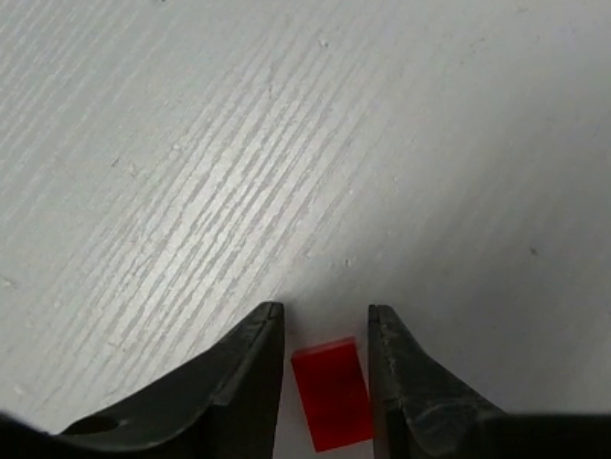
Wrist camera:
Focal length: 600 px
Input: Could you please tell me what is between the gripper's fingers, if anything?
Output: A red rectangular block
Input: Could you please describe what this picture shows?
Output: A red block sits between two black gripper fingers, seen against a pale grey surface with faint diagonal streaks.
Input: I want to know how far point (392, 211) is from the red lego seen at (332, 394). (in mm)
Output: 47
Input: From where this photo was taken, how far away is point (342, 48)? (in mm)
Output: 150
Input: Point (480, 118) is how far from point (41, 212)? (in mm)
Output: 113
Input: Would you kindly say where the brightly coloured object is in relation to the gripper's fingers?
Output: It is between the two black gripper fingers.
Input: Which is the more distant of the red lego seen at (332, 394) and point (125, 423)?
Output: red lego seen at (332, 394)
